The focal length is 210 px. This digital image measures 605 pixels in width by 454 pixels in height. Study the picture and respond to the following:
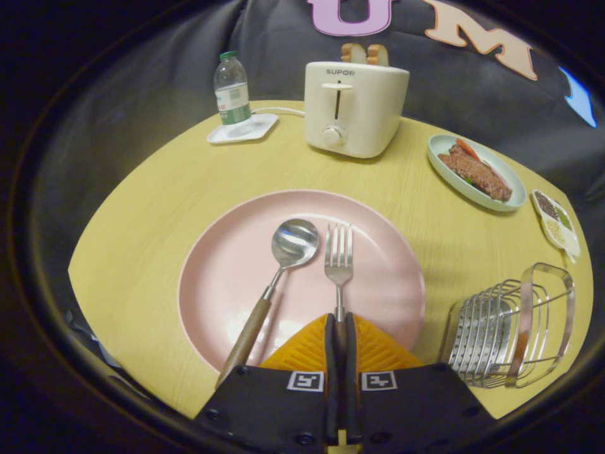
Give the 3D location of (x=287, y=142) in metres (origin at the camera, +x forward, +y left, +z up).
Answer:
(0.332, 0.032, 0.168)

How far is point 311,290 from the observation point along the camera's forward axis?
170mm

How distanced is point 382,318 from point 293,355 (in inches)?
3.59

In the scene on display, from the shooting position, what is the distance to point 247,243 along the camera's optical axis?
0.660 ft

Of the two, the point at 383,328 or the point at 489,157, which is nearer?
the point at 383,328

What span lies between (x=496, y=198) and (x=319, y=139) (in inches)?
10.55

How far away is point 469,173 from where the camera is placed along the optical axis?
8.22 inches

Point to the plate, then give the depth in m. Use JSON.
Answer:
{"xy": [230, 278], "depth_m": 0.181}

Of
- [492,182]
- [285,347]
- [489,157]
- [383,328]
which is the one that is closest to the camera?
[285,347]

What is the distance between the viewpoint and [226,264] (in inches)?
7.45

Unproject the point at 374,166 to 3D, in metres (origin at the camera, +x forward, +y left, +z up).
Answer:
(0.274, -0.100, 0.101)

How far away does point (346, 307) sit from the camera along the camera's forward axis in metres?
0.156

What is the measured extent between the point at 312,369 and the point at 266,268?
121 millimetres

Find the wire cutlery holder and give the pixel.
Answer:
(511, 327)

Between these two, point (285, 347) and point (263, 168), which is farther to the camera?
point (263, 168)

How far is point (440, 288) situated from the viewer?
0.159 meters

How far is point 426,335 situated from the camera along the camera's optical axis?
134 millimetres

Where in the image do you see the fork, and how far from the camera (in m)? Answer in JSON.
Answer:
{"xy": [338, 258], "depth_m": 0.180}

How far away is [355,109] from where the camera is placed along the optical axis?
21.1cm

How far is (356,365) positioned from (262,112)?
58.0 centimetres
